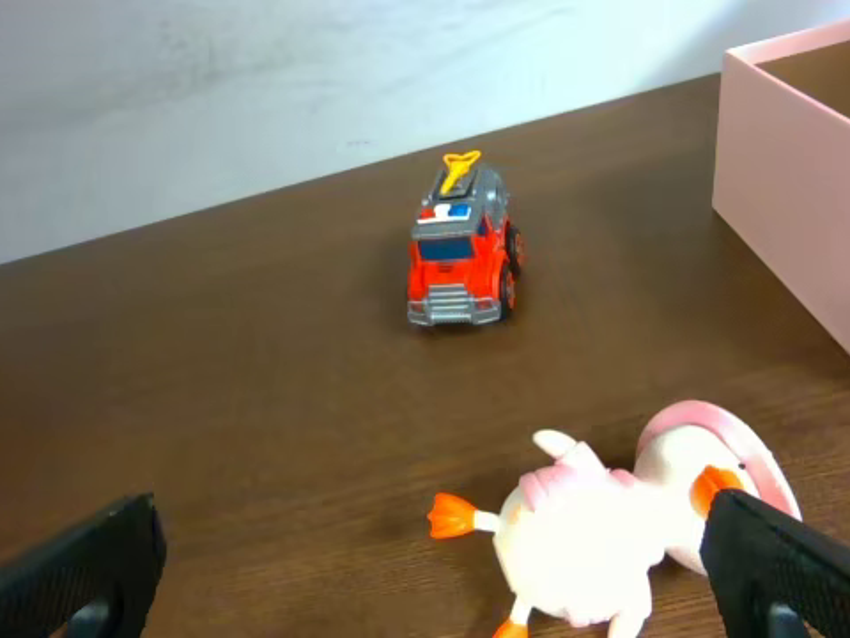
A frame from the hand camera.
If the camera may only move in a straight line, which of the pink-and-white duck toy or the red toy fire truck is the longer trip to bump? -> the red toy fire truck
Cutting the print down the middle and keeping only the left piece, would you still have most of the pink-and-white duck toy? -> no
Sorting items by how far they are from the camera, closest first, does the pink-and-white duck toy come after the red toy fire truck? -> no
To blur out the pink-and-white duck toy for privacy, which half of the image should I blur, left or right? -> right
